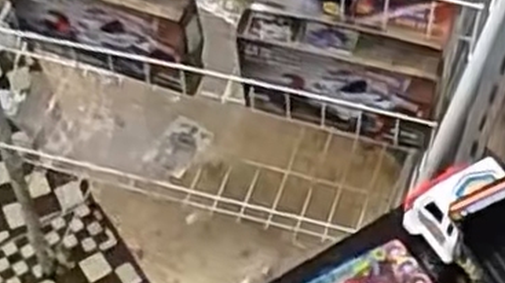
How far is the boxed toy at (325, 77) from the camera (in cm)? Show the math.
Edges: (237, 47), (435, 103)
Actual size ≈ 24.6 cm
Apparent size = √((435 - 237)² + (103 - 47)²) = 206 px
Focal length ≈ 890 px
Distance = focal length · actual size / apparent size = 890 · 24.6 / 206 = 106.3 cm
